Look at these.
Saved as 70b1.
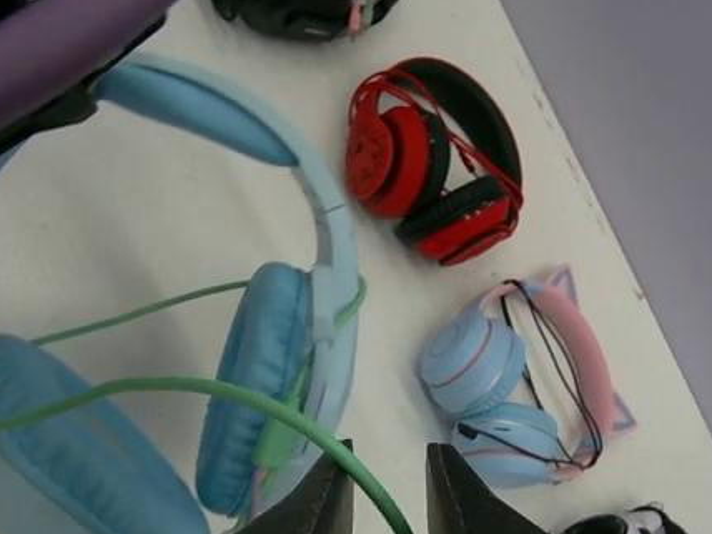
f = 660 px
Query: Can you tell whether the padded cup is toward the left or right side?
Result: left
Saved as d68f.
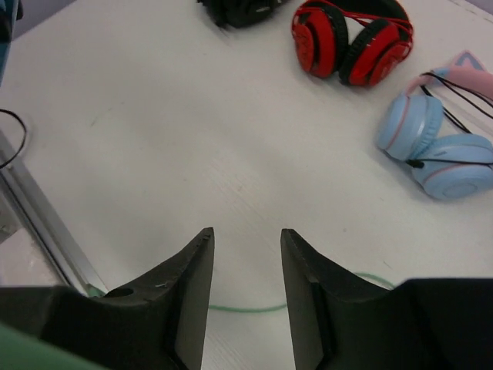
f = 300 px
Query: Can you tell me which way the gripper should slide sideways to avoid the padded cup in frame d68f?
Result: left
